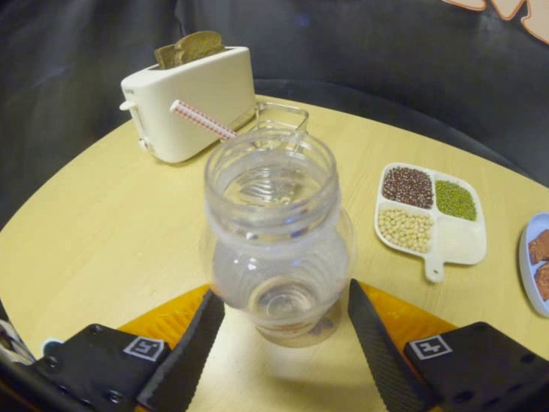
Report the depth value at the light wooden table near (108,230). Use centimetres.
30.3
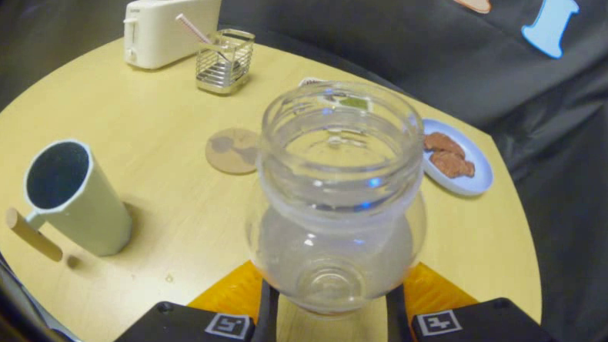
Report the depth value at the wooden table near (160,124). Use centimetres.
32.4
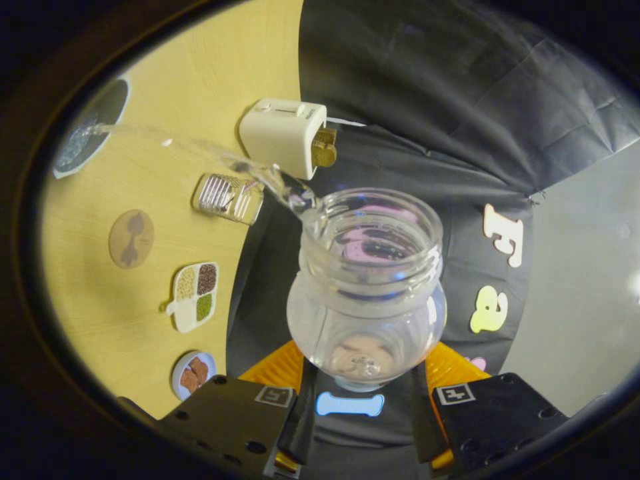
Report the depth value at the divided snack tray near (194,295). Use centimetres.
36.4
